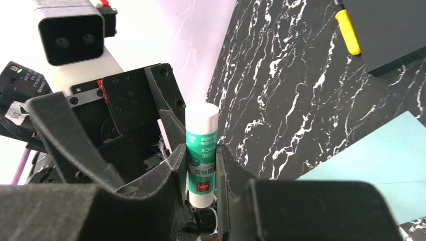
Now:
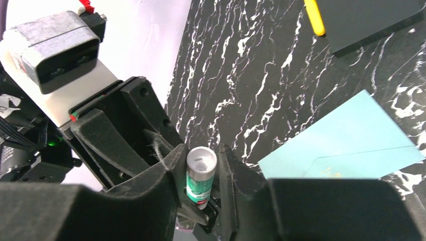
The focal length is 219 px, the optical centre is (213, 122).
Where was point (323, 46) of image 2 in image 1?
[358, 66]
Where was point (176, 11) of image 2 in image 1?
[213, 37]
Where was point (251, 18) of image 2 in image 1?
[284, 41]
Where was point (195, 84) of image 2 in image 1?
[226, 104]
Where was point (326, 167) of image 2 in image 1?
hidden
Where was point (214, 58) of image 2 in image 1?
[246, 80]
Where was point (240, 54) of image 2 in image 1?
[271, 76]
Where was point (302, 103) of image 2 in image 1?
[335, 125]
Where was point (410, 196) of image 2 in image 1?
out of view
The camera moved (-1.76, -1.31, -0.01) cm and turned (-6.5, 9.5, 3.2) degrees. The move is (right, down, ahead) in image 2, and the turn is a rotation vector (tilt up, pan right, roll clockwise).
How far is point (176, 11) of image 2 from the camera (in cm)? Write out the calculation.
In image 1: (213, 37)
Lens distortion: small
With the camera's turn undone = (213, 37) rotated by (6.5, -9.5, -3.2) degrees = (169, 6)
Parallax in x = 169 − 176 = -7 px, too small to triangulate
Estimated depth ≈ 66.7 cm
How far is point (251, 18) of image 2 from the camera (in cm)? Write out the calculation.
In image 1: (284, 41)
Lens distortion: small
With the camera's turn undone = (284, 41) rotated by (6.5, -9.5, -3.2) degrees = (243, 12)
Parallax in x = 243 − 251 = -8 px, too small to triangulate
Estimated depth ≈ 46.5 cm
